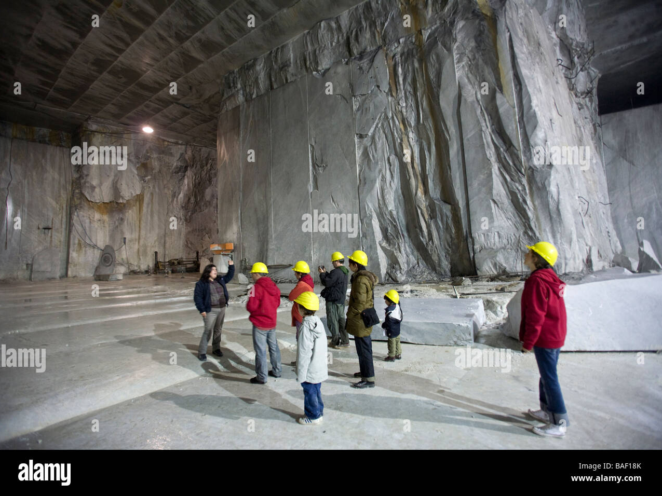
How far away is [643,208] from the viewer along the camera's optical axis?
42.1ft

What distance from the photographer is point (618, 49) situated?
1126cm

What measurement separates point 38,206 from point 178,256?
7058 mm

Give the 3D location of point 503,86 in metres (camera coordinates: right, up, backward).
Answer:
(3.96, 3.69, -7.74)

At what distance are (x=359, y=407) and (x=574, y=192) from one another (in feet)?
26.2

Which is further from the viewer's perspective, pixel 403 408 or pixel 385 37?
pixel 385 37

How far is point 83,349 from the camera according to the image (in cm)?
422

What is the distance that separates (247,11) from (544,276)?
1170 cm

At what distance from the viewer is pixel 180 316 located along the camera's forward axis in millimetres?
6391

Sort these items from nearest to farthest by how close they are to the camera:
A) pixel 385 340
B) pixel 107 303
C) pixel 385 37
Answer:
pixel 385 340 < pixel 107 303 < pixel 385 37

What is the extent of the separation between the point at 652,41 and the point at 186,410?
1600 centimetres

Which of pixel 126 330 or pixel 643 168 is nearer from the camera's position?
pixel 126 330

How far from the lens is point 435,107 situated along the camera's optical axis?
8652mm

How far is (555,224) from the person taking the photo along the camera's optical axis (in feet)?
23.8

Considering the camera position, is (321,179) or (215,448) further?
(321,179)

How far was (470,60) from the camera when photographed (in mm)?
8201

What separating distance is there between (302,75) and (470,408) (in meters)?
11.3

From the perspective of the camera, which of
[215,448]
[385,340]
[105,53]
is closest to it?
[215,448]

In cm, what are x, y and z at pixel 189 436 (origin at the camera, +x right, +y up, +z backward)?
(-100, -133, -238)

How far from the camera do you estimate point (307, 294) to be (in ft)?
9.30

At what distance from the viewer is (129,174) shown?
18.6 m

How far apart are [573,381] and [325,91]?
32.7 ft

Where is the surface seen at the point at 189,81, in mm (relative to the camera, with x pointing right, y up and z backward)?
(-5997, 7038, -14251)
